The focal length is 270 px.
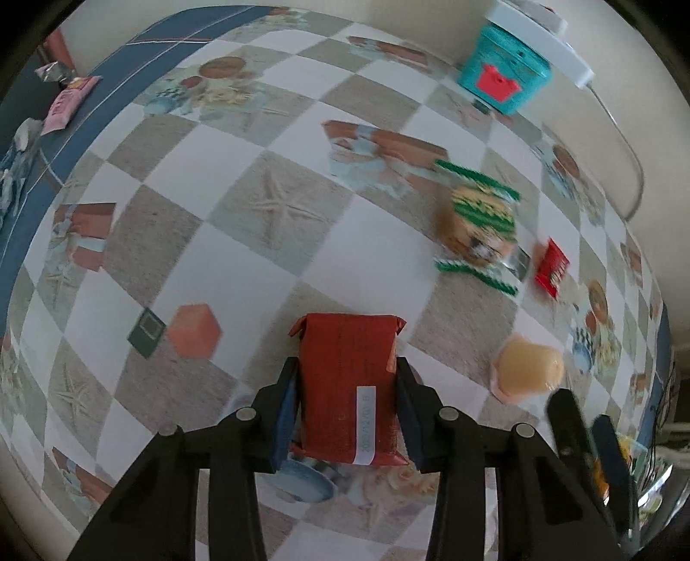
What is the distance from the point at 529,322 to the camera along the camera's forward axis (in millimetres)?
154

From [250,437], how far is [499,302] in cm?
15.9

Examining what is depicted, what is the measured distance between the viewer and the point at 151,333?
0.386ft

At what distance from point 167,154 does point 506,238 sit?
231 millimetres

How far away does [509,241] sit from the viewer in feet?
0.443

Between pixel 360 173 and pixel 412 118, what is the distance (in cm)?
8.0

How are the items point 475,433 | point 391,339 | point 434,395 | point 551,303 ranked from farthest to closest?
point 551,303 > point 391,339 > point 434,395 > point 475,433

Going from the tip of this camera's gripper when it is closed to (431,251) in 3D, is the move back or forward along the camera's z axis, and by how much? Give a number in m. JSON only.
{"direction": "forward", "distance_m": 0.020}

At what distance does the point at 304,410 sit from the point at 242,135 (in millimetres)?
171

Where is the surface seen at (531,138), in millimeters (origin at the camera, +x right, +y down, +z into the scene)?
(209, -176, 200)

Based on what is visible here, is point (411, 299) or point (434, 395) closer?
point (434, 395)

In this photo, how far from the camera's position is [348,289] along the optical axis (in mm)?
139

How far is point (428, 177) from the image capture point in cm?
16.0

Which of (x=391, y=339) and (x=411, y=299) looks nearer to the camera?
(x=391, y=339)

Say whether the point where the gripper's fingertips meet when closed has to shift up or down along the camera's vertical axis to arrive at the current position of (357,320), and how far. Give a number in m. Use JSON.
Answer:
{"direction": "up", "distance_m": 0.025}

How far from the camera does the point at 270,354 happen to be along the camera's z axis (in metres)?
0.127

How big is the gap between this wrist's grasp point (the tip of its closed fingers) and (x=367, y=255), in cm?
6.0

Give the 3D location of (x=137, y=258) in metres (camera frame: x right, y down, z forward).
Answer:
(-0.124, -0.023, 0.123)

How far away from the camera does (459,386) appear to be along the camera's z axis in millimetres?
138

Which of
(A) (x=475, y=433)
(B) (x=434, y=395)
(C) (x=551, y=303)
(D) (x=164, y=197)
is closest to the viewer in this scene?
(A) (x=475, y=433)

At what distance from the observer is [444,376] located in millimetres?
138

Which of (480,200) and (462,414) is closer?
(462,414)

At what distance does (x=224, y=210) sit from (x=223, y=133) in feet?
0.219

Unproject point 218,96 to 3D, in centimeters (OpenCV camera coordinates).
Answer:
(-10.1, -16.1, 15.1)

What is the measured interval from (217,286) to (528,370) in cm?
17.8

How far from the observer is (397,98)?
17.4 centimetres

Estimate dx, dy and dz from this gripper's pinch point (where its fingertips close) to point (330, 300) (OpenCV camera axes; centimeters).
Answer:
(-0.6, -3.3, 0.6)
